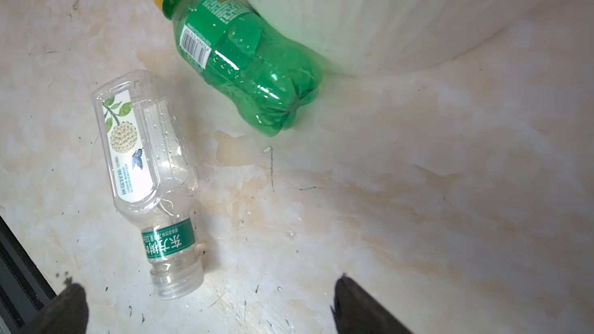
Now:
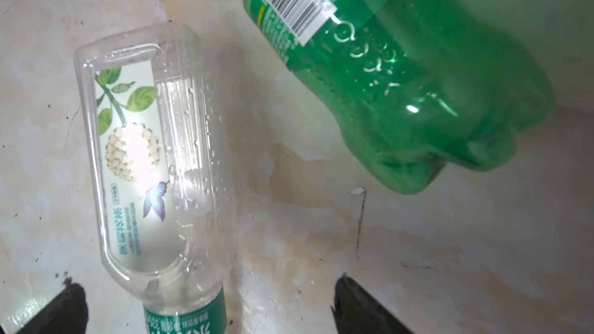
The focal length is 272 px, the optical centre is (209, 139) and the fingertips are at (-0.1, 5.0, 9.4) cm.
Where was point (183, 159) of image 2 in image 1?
[150, 136]
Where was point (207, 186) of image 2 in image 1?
[164, 148]
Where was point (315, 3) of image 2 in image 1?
[203, 48]
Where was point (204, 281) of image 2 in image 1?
[172, 206]
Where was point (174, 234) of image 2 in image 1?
[149, 177]
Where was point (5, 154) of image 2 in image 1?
[53, 174]
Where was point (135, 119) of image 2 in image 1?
[123, 120]
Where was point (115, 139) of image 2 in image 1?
[114, 132]
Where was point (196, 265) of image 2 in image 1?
[165, 194]
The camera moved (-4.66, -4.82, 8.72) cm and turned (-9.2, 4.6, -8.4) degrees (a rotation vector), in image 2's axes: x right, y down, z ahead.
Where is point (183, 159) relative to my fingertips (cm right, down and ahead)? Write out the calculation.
In image 1: (150, 136)
Lens distortion: small
Corrected for the turn = (150, 136) rotated by (9.2, -4.6, 8.4) degrees = (130, 81)
Parallax in y = 81 - 159 = -78 px
Pixels from centre = 81 - 139 = -58 px
Depth = (focal length · move down - pixels from centre · move ahead) / parallax = (272 · (-4.82) - (-58) · 8.72) / (-78) = (-1311.04 - (-505.76)) / (-78) = -805.28 / (-78) = 10.3 cm
Right of the camera = (x - centre x) · depth / focal length = (183 - 209) · 10.3 / 272 = -1.0 cm
Down from the camera = (y - centre y) · depth / focal length = (159 - 139) · 10.3 / 272 = 0.8 cm
From the fingertips = (right, down, depth) - fingertips = (-1.0, 0.8, 10.3) - (-0.1, 5.0, 9.4) = (-0.9, -4.2, 0.9) cm
Between the fingers? no
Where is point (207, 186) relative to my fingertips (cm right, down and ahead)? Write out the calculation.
In image 1: (164, 148)
Lens distortion: small
Corrected for the turn = (164, 148) rotated by (9.2, -4.6, 8.4) degrees = (143, 96)
Parallax in y = 96 - 186 = -90 px
Pixels from centre = 96 - 139 = -43 px
Depth = (focal length · move down - pixels from centre · move ahead) / parallax = (272 · (-4.82) - (-43) · 8.72) / (-90) = (-1311.04 - (-374.96)) / (-90) = -936.08 / (-90) = 10.4 cm
Right of the camera = (x - centre x) · depth / focal length = (207 - 209) · 10.4 / 272 = -0.1 cm
Down from the camera = (y - centre y) · depth / focal length = (186 - 139) · 10.4 / 272 = 1.8 cm
From the fingertips = (right, down, depth) - fingertips = (-0.1, 1.8, 10.4) - (-0.1, 5.0, 9.4) = (0.0, -3.2, 1.0) cm
Between the fingers? no
